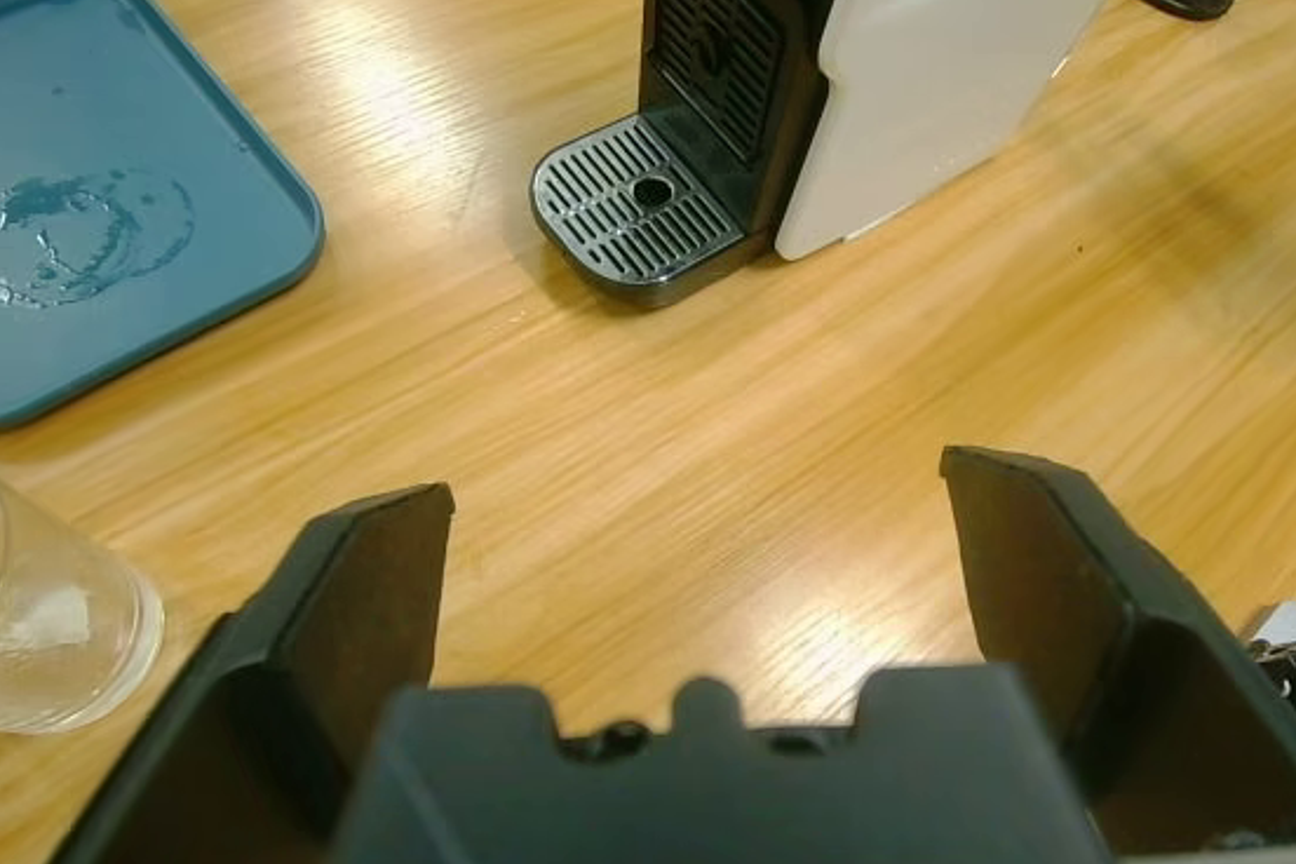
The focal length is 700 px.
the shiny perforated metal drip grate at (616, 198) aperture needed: 8.1 centimeters
